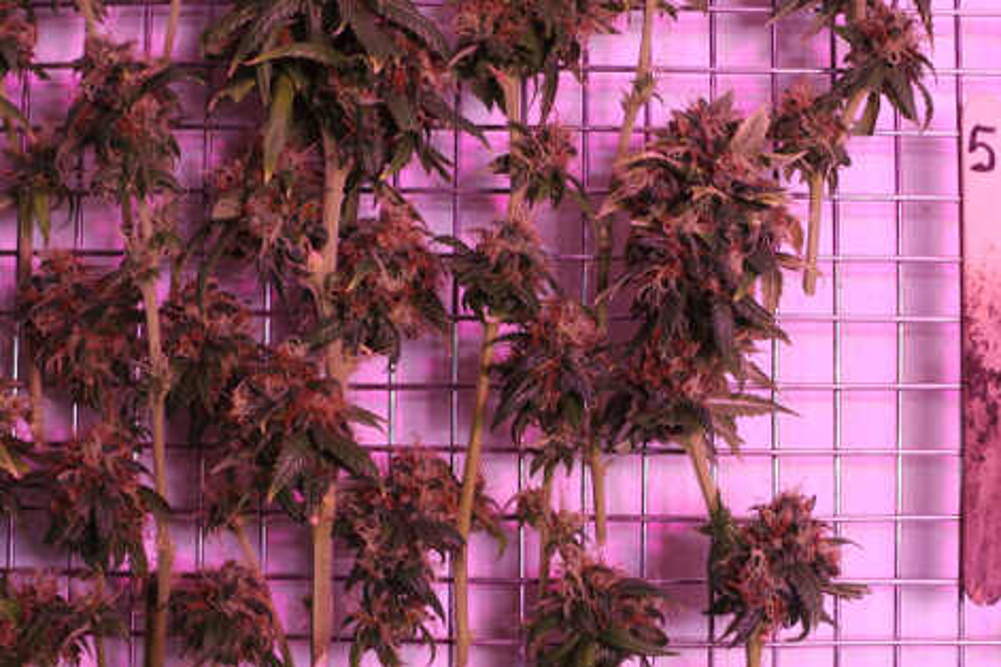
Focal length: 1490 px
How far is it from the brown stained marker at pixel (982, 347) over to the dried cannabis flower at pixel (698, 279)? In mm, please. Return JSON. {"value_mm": 78}
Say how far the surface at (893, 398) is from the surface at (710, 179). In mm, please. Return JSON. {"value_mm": 82}
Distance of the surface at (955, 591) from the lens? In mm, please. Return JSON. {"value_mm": 351}
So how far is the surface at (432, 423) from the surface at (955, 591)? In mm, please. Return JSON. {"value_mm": 130}
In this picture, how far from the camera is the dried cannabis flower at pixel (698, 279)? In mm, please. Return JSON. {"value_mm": 308}
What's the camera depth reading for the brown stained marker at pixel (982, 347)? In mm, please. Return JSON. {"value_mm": 341}
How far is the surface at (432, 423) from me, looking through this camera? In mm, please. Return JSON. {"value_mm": 350}
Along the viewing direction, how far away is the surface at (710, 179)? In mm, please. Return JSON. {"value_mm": 309}
